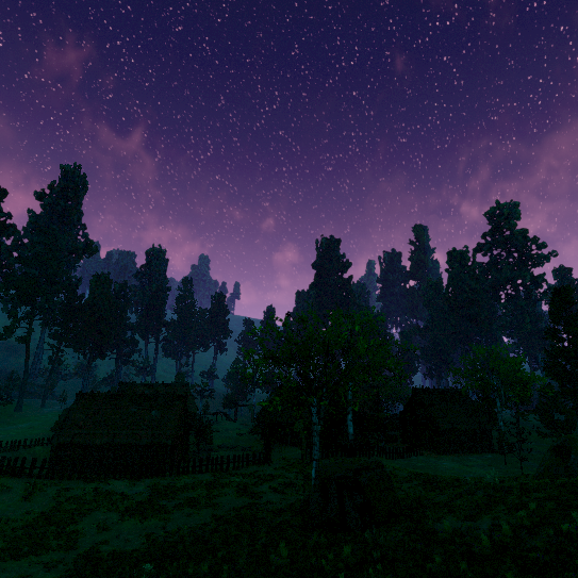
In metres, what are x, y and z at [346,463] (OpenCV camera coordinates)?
(2.49, 7.62, 14.69)

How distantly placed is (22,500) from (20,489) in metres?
1.90

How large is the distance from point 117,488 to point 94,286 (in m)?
64.4

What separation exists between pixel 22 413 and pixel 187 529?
63637mm

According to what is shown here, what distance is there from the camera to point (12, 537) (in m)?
16.5

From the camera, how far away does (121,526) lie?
17.6 m

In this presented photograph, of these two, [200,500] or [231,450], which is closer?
[200,500]

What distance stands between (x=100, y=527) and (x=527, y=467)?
41.1 metres

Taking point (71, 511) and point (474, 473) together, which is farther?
point (474, 473)

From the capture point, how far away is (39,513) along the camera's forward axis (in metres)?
19.0

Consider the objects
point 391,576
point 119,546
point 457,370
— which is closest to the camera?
point 391,576

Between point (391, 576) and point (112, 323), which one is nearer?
point (391, 576)

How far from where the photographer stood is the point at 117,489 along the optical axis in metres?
23.5

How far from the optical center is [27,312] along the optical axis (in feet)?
231

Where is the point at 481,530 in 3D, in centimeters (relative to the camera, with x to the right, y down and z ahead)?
(572, 720, 1009)

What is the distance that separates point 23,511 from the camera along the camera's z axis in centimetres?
1896

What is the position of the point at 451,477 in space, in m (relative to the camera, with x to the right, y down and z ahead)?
(13.10, 15.24, 27.41)

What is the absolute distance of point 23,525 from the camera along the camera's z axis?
17.8 meters

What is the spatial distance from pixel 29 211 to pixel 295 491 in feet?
292

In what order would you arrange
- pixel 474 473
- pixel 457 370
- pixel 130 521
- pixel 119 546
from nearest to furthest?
pixel 119 546 → pixel 130 521 → pixel 474 473 → pixel 457 370

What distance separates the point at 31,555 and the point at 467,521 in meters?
18.3

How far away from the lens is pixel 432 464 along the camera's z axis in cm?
3730

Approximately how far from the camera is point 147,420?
3698cm
